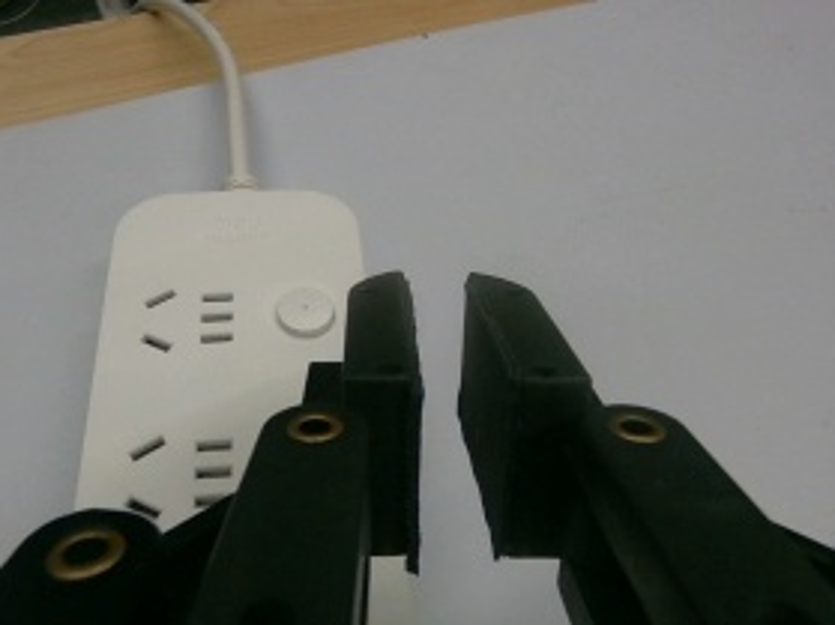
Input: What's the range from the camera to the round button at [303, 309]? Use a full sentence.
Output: From the viewpoint of this photo, the round button at [303, 309] is 16.3 centimeters away.
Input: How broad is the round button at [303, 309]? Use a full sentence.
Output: The width of the round button at [303, 309] is 1.4 centimeters.
